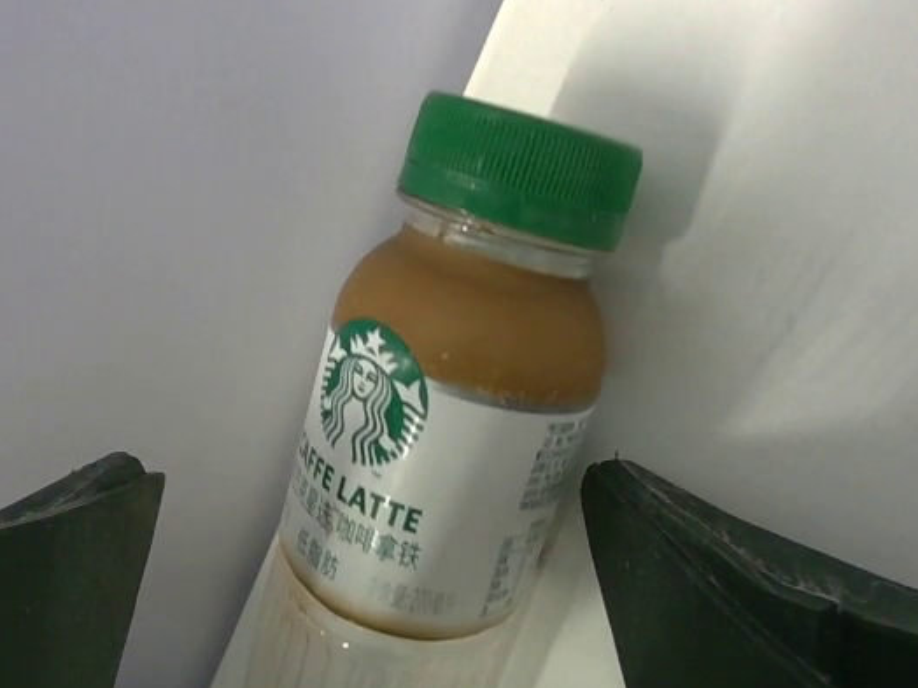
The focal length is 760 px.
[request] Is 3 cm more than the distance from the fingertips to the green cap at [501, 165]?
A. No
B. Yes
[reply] A
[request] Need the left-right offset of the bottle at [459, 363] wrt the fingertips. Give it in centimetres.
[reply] Right: 1.4 cm.
